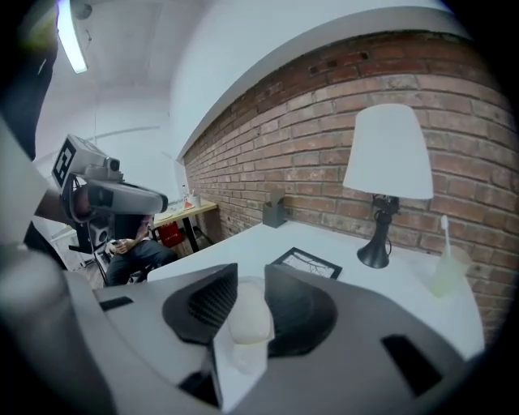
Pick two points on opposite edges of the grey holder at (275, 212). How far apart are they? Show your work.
True size ≈ 10.0 cm
Opposite edges: (262, 207), (285, 209)
Apparent size = √((285 − 262)² + (209 − 207)²) = 23 px
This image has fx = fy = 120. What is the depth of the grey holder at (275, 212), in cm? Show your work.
Distance = focal length × true size / apparent size = 120 × 10.0 / 23 = 52.2 cm
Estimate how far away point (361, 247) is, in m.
0.31
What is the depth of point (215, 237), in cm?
155.9
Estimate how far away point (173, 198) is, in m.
1.92
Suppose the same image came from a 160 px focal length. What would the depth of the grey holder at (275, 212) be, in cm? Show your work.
Distance = focal length × true size / apparent size = 160 × 10.0 / 23 = 69.6 cm
